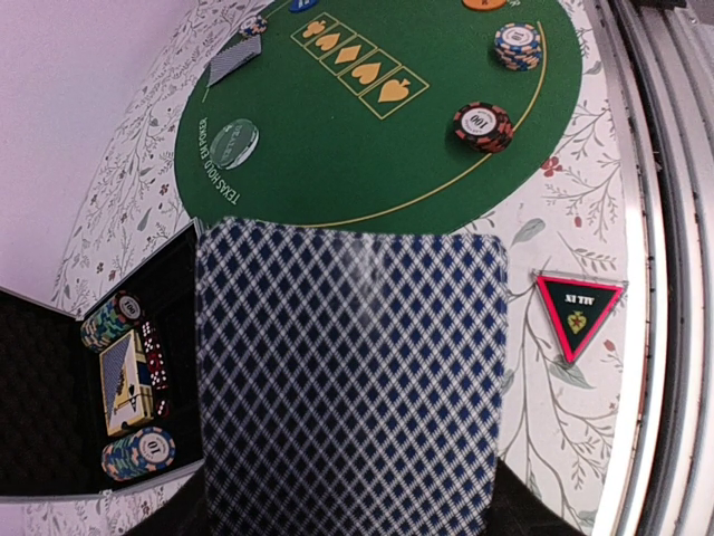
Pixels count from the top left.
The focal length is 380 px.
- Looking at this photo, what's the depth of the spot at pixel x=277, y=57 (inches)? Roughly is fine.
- Approx. 16 inches.
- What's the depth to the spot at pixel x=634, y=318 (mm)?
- Approx. 199 millimeters.
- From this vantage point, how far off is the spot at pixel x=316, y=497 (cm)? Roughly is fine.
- Approx. 6 centimeters.
